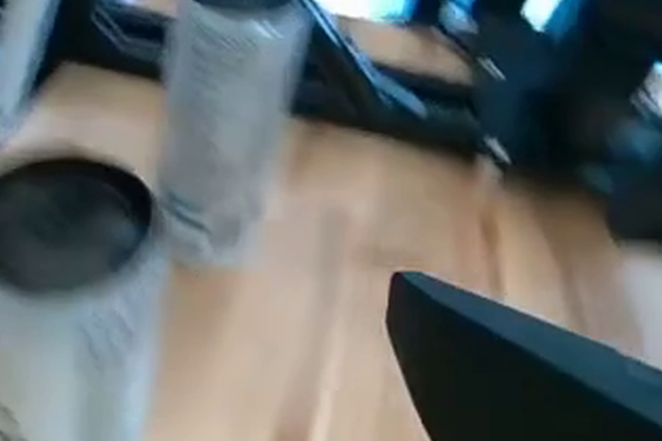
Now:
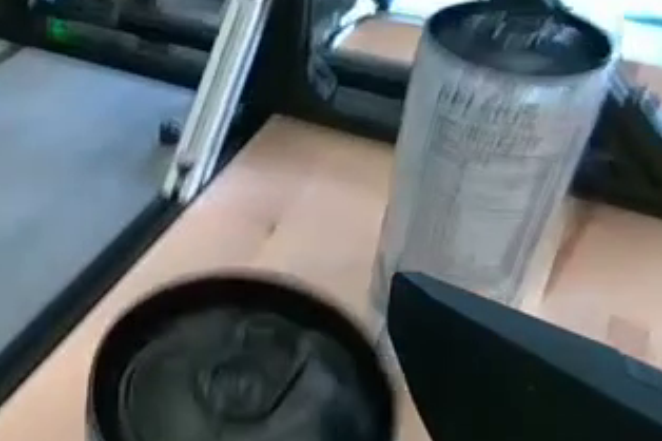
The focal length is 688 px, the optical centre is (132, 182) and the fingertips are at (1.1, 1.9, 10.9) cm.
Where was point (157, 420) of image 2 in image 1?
[10, 247]
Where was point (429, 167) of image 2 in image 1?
[190, 94]
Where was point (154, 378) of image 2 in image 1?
[5, 226]
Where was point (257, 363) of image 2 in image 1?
[72, 207]
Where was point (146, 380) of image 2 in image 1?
[1, 227]
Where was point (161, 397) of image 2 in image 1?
[11, 235]
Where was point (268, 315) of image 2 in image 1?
[77, 178]
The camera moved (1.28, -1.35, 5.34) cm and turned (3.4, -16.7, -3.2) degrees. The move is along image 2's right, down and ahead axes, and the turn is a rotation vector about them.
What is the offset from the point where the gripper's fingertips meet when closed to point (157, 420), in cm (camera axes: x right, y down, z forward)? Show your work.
Same point in image 1: (10, 247)
Lens distortion: small
Without the rotation = (10, 247) rotated by (-3.4, 16.7, 3.2) degrees = (207, 287)
Disparity in y = 287 - 420 = -133 px
Pixels from centre = 287 - 182 = 105 px
Depth = (focal length * move down - pixels from centre * move ahead) / disparity = (688 * (-1.35) - 105 * 5.34) / (-133) = (-928.8 - 560.7) / (-133) = -1489.5 / (-133) = 11.2 cm
Right of the camera = (x - centre x) * depth / focal length = (157 - 132) * 11.2 / 688 = 0.4 cm
Down from the camera = (y - centre y) * depth / focal length = (420 - 182) * 11.2 / 688 = 3.9 cm
Offset = (right, down, depth) - fingertips = (0.4, 3.9, 11.2) - (1.1, 1.9, 10.9) = (-0.7, 2.0, 0.3) cm
If I closed now, would that point be between the fingertips? no
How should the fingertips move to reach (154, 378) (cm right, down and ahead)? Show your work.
Same point in image 1: (5, 226)
Lens distortion: small
Without the rotation = (5, 226) rotated by (-3.4, 16.7, 3.2) degrees = (204, 265)
Disparity in y = 265 - 378 = -113 px
Pixels from centre = 265 - 182 = 83 px
Depth = (focal length * move down - pixels from centre * move ahead) / disparity = (688 * (-1.35) - 83 * 5.34) / (-113) = (-928.8 - 443.22) / (-113) = -1372.02 / (-113) = 12.1 cm
Right of the camera = (x - centre x) * depth / focal length = (154 - 132) * 12.1 / 688 = 0.4 cm
Down from the camera = (y - centre y) * depth / focal length = (378 - 182) * 12.1 / 688 = 3.4 cm
Offset = (right, down, depth) - fingertips = (0.4, 3.4, 12.1) - (1.1, 1.9, 10.9) = (-0.7, 1.5, 1.2) cm
If I closed now, would that point be between the fingertips? no
